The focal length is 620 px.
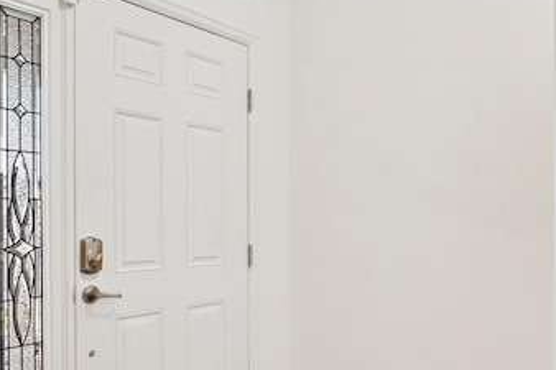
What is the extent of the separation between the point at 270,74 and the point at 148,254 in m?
1.18

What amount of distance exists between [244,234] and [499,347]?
1.30m

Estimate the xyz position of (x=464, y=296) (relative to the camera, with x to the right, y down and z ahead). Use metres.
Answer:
(0.84, 0.50, 2.70)

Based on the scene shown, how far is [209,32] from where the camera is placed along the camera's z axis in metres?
2.91

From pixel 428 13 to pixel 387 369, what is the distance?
1705 millimetres

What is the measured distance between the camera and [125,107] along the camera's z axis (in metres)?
2.54

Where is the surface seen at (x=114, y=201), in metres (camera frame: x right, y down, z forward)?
(-0.62, 0.07, 2.49)

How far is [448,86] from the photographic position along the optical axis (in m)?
2.79

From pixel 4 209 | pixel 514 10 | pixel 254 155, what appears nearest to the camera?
pixel 4 209

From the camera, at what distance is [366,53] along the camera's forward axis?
10.1 feet

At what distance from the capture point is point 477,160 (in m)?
2.68

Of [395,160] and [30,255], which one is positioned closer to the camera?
[30,255]

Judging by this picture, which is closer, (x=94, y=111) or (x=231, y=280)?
(x=94, y=111)

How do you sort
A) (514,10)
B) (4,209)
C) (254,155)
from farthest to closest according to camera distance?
(254,155) > (514,10) > (4,209)

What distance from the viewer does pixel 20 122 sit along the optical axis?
2.24m

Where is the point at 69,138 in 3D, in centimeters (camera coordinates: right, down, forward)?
(-74, -16, 235)

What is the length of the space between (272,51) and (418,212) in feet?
3.74

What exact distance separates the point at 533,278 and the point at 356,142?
43.3 inches

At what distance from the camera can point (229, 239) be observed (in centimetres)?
297

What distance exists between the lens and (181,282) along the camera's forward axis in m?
2.73

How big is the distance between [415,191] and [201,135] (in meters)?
1.02

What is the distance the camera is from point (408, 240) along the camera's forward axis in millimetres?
2896

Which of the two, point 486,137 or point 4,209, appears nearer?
point 4,209
